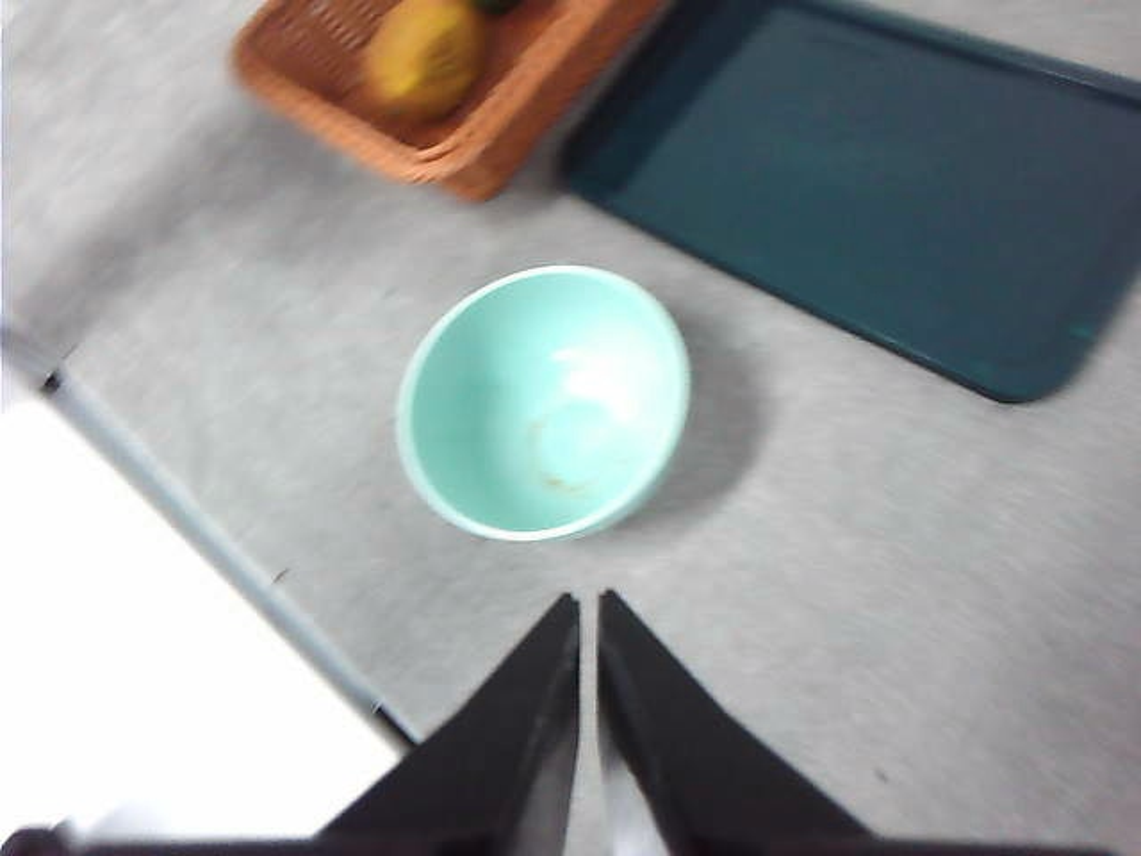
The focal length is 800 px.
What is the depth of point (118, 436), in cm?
45.0
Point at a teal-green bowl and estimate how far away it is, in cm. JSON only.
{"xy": [544, 402], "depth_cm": 38.2}
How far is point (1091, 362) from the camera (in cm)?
32.1
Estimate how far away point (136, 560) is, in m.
0.413
